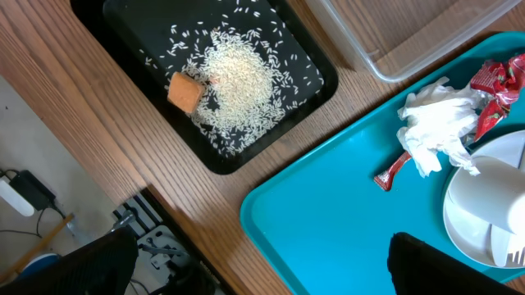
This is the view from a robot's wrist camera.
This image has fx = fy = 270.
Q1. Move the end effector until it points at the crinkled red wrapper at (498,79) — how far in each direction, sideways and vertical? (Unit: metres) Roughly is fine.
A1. Right 0.24 m; up 0.02 m

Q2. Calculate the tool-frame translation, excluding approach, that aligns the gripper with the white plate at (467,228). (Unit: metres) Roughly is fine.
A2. Right 0.28 m; down 0.18 m

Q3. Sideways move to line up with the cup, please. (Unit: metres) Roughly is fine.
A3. Right 0.25 m

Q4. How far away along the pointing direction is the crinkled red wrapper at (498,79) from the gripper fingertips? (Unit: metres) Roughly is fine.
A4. 0.20 m

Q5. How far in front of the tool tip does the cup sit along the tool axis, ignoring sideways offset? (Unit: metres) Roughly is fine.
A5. 0.17 m

